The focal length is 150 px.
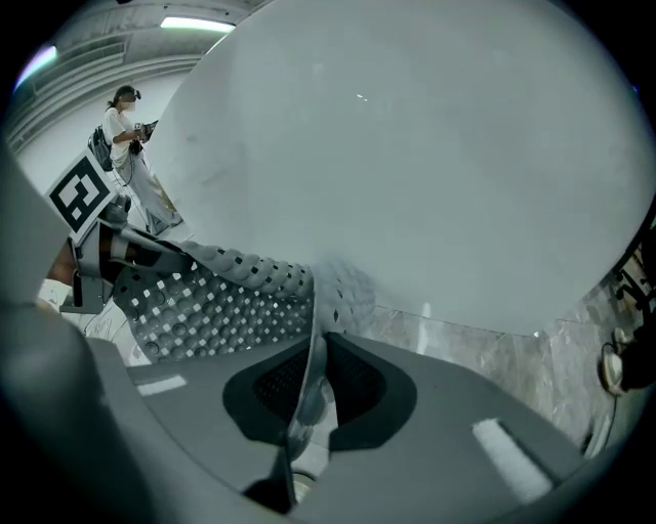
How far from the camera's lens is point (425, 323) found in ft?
1.044

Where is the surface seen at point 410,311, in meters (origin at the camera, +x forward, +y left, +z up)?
(0.337, -0.203, -0.128)

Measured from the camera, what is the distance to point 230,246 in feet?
1.693

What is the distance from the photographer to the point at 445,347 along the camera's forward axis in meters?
0.266

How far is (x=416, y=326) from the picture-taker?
0.317 metres

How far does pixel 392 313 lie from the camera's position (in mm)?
353

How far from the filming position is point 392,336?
312 mm

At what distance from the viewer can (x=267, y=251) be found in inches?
16.62

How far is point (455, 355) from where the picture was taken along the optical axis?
0.818 ft

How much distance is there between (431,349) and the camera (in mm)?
272
